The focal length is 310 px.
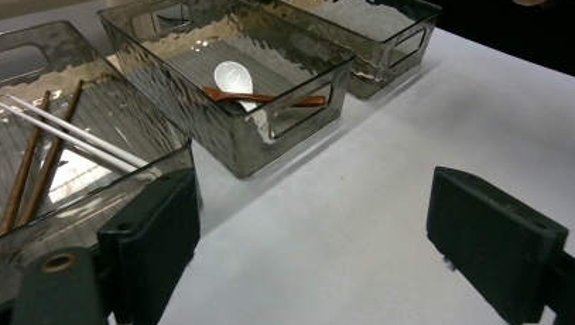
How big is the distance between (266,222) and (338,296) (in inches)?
3.18

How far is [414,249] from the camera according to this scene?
0.813 feet

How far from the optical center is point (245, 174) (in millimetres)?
283

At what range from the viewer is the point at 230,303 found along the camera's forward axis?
0.213 metres

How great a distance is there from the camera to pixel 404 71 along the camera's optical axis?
0.419 meters

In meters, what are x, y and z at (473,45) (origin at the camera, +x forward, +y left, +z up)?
(0.500, -0.308, 0.192)

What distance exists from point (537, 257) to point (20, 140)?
1.314ft

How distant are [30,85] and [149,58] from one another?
160mm

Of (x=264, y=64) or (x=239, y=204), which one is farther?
(x=264, y=64)

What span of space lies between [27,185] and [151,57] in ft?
0.515

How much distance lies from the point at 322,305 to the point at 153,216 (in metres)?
0.179

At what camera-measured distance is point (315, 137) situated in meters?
0.332

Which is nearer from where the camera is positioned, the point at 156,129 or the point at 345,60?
the point at 156,129

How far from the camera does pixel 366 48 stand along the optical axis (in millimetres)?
338

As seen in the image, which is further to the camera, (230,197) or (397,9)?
(397,9)

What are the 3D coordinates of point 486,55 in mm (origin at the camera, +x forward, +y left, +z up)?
(479, -315, 169)

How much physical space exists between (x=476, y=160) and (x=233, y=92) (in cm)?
27.6

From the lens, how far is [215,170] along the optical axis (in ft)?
0.965

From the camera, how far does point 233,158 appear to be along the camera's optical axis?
271 mm

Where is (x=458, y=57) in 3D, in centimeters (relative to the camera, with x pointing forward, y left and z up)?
(47.2, -26.6, 16.4)

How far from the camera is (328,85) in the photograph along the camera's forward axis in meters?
0.300

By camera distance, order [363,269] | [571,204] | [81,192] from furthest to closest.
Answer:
[571,204] > [81,192] > [363,269]

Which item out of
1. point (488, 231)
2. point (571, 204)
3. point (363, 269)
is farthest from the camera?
point (571, 204)
